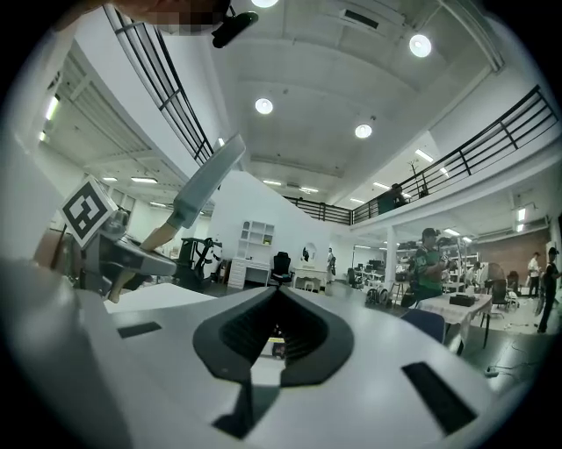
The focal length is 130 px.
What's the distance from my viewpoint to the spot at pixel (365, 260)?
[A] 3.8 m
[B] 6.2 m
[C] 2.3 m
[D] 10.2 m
B
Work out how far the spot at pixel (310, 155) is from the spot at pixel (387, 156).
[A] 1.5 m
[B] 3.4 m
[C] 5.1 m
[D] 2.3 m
B
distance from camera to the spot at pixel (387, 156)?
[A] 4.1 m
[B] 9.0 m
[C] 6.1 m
A
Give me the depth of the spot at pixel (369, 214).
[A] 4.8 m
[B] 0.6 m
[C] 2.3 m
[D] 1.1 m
A
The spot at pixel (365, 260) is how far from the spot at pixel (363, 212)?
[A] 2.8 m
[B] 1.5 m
A
